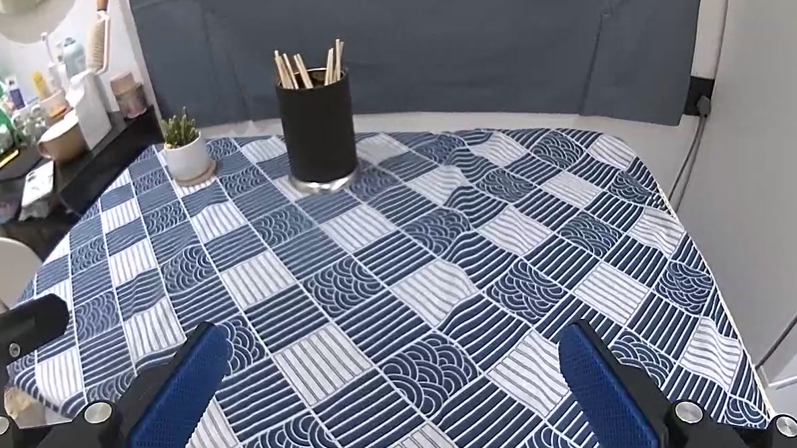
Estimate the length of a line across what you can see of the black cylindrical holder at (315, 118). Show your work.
True size ≈ 18.5 cm
Edges: (311, 69), (323, 188)
Size in pixels = √((323 − 311)² + (188 − 69)²) = 120 px
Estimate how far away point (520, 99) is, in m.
0.752
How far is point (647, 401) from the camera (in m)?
0.071
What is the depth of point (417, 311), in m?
0.425
